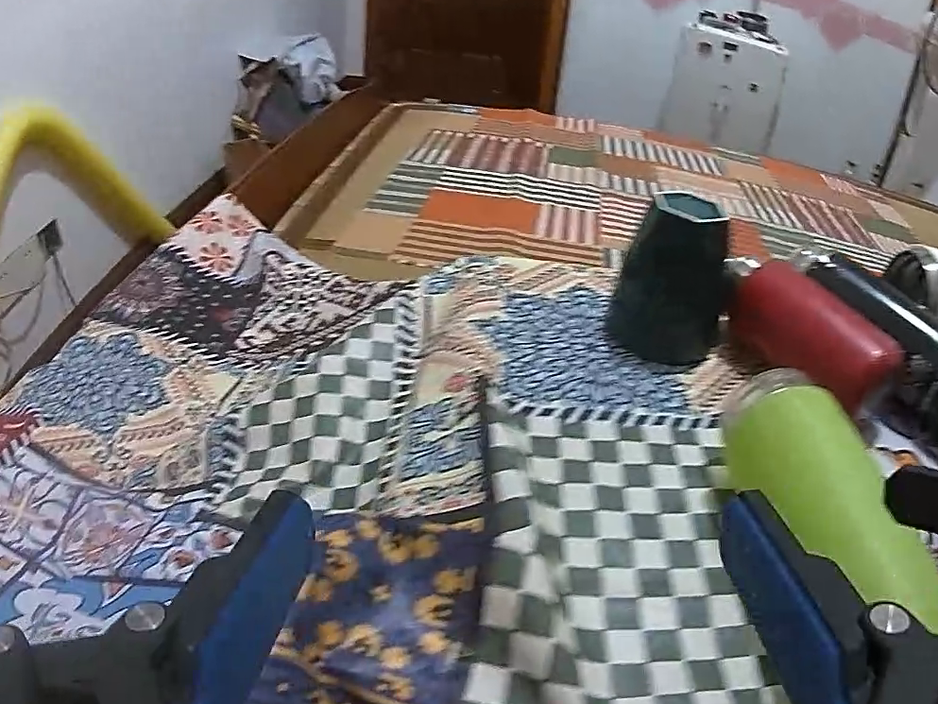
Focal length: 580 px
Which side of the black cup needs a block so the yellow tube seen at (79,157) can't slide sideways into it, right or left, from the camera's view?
left
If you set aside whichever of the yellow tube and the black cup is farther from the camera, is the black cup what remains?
yes
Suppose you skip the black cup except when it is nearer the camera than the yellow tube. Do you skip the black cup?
no
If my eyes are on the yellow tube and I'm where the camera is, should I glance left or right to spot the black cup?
right
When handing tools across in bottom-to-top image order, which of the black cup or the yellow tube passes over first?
the black cup
